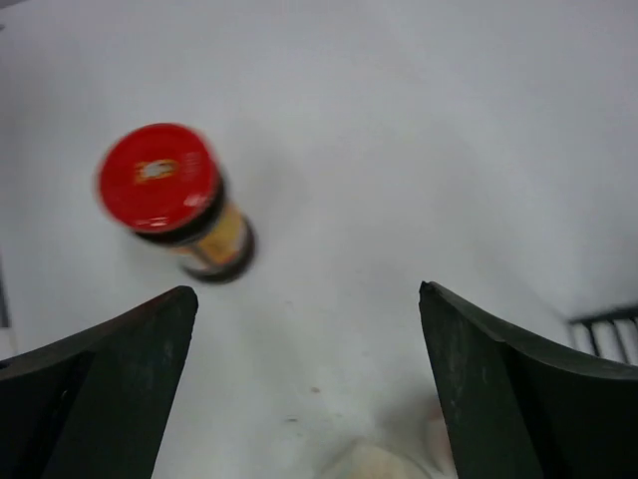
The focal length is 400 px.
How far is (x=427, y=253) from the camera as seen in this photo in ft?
1.081

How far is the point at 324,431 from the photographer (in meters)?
0.286

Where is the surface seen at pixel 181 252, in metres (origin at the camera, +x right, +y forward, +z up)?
(-0.088, 0.250, -0.007)

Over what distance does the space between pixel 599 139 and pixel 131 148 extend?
392 mm

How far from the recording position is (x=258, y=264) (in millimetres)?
332

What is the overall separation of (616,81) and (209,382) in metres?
0.466

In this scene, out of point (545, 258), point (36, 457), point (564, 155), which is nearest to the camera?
point (36, 457)

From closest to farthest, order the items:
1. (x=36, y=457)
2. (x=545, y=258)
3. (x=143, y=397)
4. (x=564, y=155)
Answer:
(x=36, y=457) → (x=143, y=397) → (x=545, y=258) → (x=564, y=155)

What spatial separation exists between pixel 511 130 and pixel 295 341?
0.276 meters

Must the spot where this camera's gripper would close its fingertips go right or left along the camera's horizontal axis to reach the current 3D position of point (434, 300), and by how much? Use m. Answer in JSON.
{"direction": "right", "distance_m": 0.043}

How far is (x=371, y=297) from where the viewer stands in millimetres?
319

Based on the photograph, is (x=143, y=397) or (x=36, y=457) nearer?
(x=36, y=457)

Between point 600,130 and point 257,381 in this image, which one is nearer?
point 257,381

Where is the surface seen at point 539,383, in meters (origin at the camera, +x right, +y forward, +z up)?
(0.038, 0.068, -0.025)

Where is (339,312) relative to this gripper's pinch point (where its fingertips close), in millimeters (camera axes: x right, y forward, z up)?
(20, 167, -37)

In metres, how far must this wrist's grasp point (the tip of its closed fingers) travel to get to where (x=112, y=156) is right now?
0.141

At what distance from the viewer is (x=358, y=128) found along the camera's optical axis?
1.227 ft

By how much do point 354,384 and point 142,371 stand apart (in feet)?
0.712

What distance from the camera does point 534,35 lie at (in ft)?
1.330

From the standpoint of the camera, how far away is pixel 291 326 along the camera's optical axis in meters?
0.313

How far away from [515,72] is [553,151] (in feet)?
0.309

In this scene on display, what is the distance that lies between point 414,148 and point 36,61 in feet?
1.350

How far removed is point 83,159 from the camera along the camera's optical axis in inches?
14.76

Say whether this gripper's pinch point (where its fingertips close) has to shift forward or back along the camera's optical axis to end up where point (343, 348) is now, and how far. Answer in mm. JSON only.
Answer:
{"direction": "forward", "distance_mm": 157}

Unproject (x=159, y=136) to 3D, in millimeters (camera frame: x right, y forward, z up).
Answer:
(-89, 216, 58)

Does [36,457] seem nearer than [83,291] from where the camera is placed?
Yes

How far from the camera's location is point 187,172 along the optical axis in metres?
0.209
